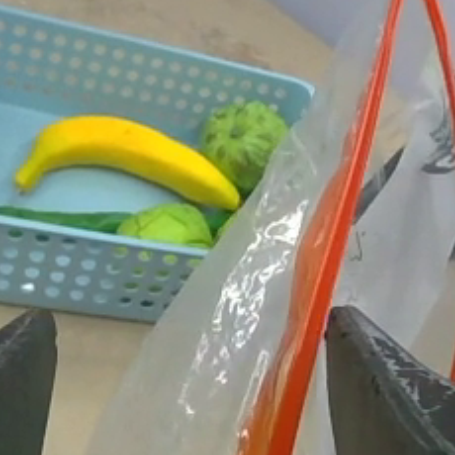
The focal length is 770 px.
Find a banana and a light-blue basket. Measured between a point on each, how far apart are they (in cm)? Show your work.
Banana: at (84, 139), depth ≈ 55.4 cm
Light-blue basket: at (4, 70), depth ≈ 57.8 cm
Difference in the image plane ≈ 8.4 cm
Depth difference = 57.8 − 55.4 = 2.4 cm
Straight-line distance = √(difference in the image plane² + depth difference²) = √(8.4² + 2.4²) = 8.7 cm
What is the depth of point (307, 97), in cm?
61.9
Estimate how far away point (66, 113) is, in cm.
61.1
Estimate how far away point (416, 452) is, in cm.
8.5
